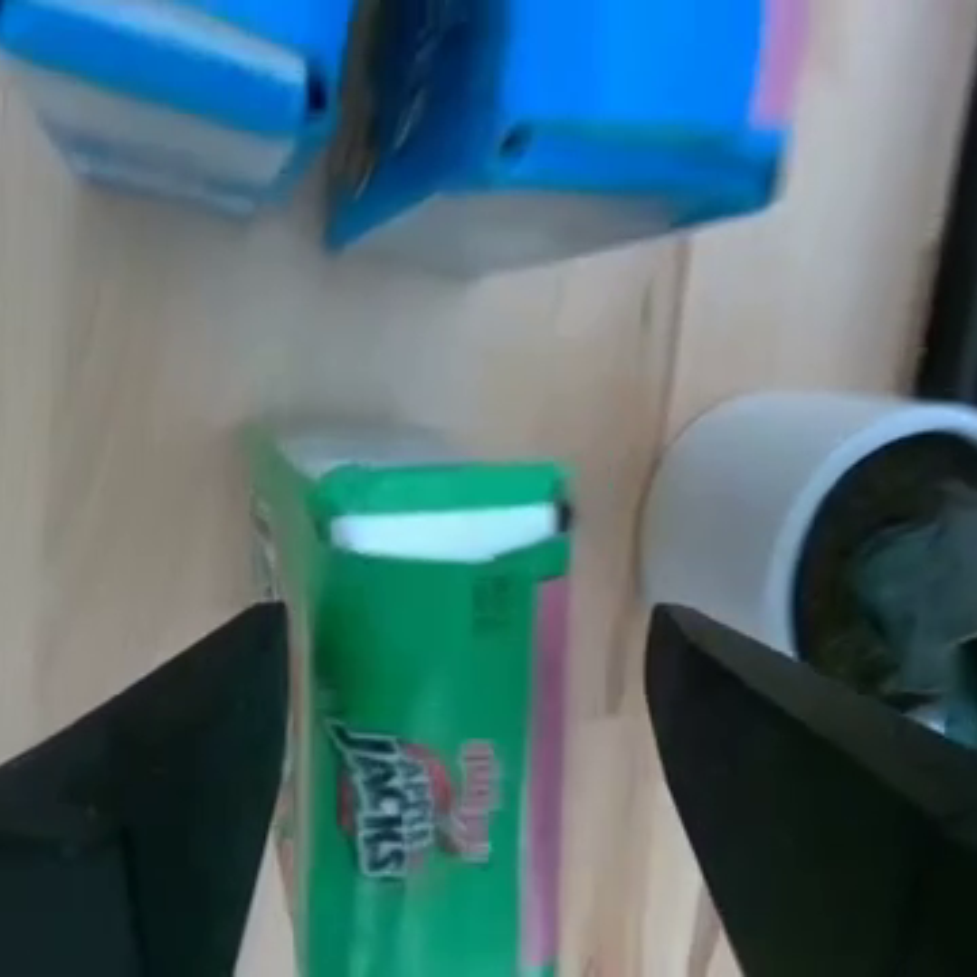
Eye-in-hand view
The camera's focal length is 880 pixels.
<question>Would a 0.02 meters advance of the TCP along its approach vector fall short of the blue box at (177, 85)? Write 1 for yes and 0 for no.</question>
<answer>0</answer>
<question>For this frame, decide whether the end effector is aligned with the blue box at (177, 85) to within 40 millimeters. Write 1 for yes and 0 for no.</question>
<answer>0</answer>
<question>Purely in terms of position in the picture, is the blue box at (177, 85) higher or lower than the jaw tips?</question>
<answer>higher</answer>
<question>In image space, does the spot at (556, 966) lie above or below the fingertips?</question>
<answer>below</answer>
